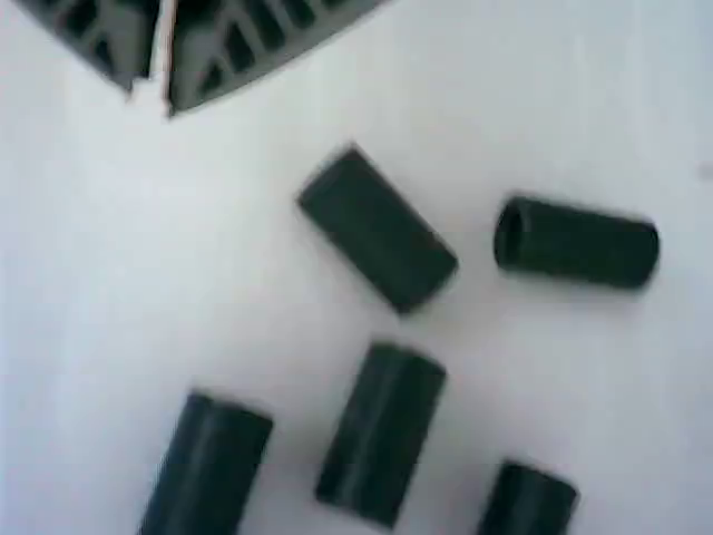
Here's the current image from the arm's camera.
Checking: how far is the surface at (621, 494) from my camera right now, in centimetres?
24.0

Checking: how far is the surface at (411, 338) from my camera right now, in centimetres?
24.7

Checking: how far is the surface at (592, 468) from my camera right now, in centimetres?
24.1

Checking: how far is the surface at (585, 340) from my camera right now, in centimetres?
23.8

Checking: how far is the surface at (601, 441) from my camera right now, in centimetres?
24.0

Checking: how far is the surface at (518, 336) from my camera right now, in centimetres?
24.1

